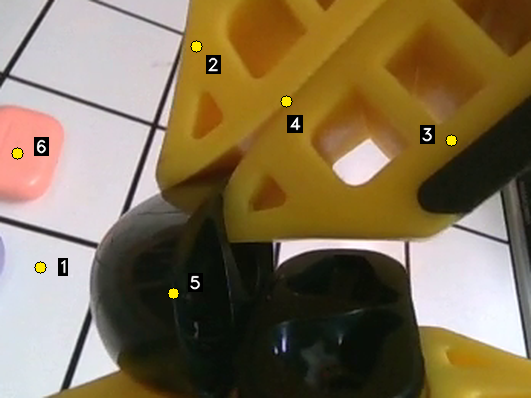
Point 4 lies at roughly 7.7 cm from the camera.
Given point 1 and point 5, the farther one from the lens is point 1.
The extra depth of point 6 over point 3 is 28.8 cm.
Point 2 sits 8.3 cm from the camera.
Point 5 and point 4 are 2.8 cm apart.
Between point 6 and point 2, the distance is 30.2 cm.
